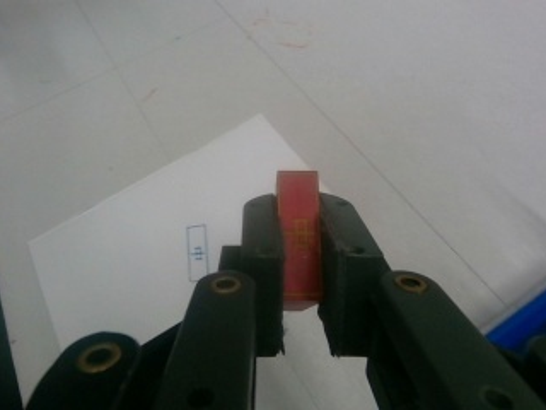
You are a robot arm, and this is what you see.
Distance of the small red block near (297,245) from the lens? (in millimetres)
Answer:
93
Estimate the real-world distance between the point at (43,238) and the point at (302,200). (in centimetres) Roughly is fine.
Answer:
16
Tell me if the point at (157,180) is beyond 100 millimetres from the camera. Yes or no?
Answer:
Yes
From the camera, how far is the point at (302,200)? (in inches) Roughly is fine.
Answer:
4
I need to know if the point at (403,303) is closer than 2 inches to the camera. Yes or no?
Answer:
No
